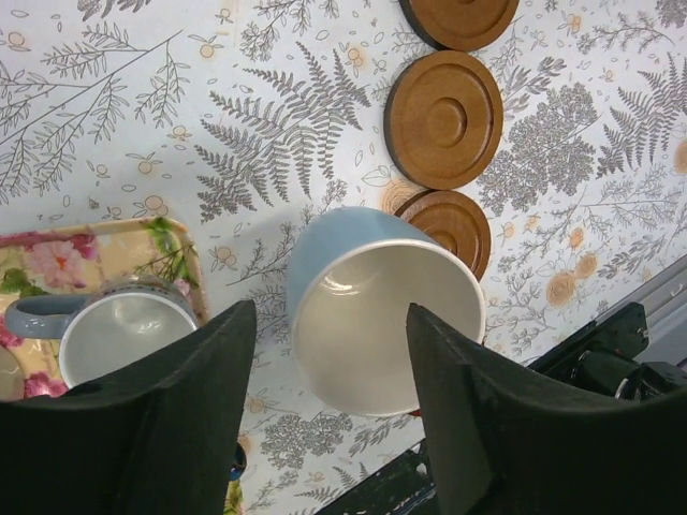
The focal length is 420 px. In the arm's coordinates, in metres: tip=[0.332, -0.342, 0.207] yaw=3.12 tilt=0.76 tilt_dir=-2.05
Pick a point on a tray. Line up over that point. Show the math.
Tray: at (70, 260)
Going straight down, the gripper lands at: (301, 288)
Gap right in the image ≈ -0.112 m
Gap up in the image ≈ -0.008 m (as if seen from straight overhead; perspective puts the point's pixel above the landing spot)
Image right, in the arm's axes = (cos(yaw), sin(yaw)) = (cos(3.12), sin(3.12)) = (-1.000, 0.022)
Image up, in the arm's axes = (-sin(yaw), cos(yaw)) = (-0.022, -1.000)
Move = gap right · image right + gap up · image up = -0.112 · (-1.000, 0.022) + (-0.008) · (-0.022, -1.000) = (0.112, 0.006) m
Goal = tip + move = (0.332, -0.342) + (0.112, 0.006) = (0.444, -0.336) m
Length of the move = √(0.112² + 0.006²) = 0.112 m
Lined up before moving (within 0.02 m)? 0.112 ≥ 0.02, so no
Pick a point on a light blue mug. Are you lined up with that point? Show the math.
Light blue mug: at (341, 278)
Going straight down, the gripper lands at: (301, 288)
Gap right in the image ≈ 0.034 m
Gap up in the image ≈ -0.007 m (as if seen from straight overhead; perspective puts the point's pixel above the landing spot)
Image right, in the arm's axes = (cos(yaw), sin(yaw)) = (cos(3.12), sin(3.12)) = (-1.000, 0.022)
Image up, in the arm's axes = (-sin(yaw), cos(yaw)) = (-0.022, -1.000)
Move = gap right · image right + gap up · image up = 0.034 · (-1.000, 0.022) + (-0.007) · (-0.022, -1.000) = (-0.034, 0.008) m
Goal = tip + move = (0.332, -0.342) + (-0.034, 0.008) = (0.298, -0.334) m
Length of the move = √((-0.034)² + 0.008²) = 0.035 m
Lined up (within 0.02 m)? 0.035 ≥ 0.02, so no
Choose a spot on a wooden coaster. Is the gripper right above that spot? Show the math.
Wooden coaster: at (444, 107)
Going straight down, the gripper lands at: (301, 288)
Gap right in the image ≈ 0.169 m
Gap up in the image ≈ 0.101 m
Image right, in the arm's axes = (cos(yaw), sin(yaw)) = (cos(3.12), sin(3.12)) = (-1.000, 0.022)
Image up, in the arm's axes = (-sin(yaw), cos(yaw)) = (-0.022, -1.000)
Move = gap right · image right + gap up · image up = 0.169 · (-1.000, 0.022) + 0.101 · (-0.022, -1.000) = (-0.171, -0.097) m
Goal = tip + move = (0.332, -0.342) + (-0.171, -0.097) = (0.161, -0.439) m
Length of the move = √((-0.171)² + (-0.097)²) = 0.197 m
Lined up (within 0.02 m)? 0.197 ≥ 0.02, so no
